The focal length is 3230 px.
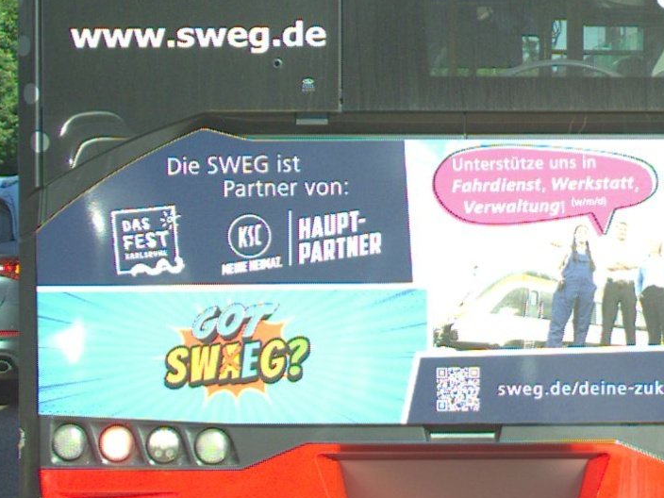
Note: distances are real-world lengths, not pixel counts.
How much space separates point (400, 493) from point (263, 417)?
0.44m

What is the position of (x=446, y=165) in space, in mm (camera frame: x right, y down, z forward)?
(320, -232, 9034)

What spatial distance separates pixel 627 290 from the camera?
9.03m

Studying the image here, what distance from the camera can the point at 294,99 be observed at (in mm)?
9069

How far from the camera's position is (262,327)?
912 centimetres

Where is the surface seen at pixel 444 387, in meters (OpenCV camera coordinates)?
(0.32, 0.38, 9.04)

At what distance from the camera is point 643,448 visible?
906 centimetres

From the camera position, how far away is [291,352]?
9087mm

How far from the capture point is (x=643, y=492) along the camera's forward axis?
908 cm

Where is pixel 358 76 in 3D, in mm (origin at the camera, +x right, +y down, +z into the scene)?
(75, -478, 9049)

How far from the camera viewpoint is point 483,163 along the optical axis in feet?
31.0

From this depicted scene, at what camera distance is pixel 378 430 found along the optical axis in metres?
9.08

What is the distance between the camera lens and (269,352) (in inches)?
357
